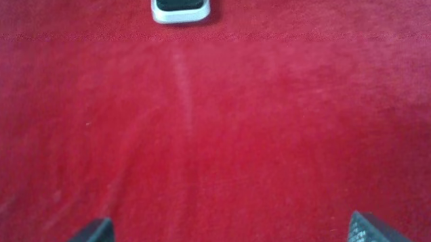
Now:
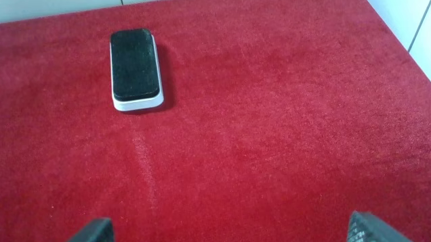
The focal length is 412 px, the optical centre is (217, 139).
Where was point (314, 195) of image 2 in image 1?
[362, 136]
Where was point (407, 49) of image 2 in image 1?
out of view
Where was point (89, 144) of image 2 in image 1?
[127, 58]
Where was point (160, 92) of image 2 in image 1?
[206, 3]
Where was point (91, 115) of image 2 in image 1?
[130, 25]
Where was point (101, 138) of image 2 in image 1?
[140, 53]
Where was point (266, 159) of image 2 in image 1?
[315, 92]
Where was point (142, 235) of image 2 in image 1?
[177, 161]
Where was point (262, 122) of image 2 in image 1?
[316, 47]
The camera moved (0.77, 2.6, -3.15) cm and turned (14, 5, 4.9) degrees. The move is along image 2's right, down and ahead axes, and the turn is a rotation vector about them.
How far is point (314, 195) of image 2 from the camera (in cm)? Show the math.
Same point in image 1: (362, 136)
Lens distortion: small
With the camera's turn undone = (362, 136) rotated by (-14, -5, -4.9) degrees = (329, 226)
Shift in y = 226 − 195 = 31 px
Pixels from centre = 226 − 139 = 87 px
Depth = (focal length × move down − pixels from centre × move ahead) / shift = (412 × 2.6 − 87 × (-3.15)) / 31 = (1071.2 − (-274.05)) / 31 = 1345.25 / 31 = 43.4 cm
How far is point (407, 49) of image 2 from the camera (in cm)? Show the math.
Same point in image 1: out of view, so can't triangulate
Depth ≈ 57.9 cm
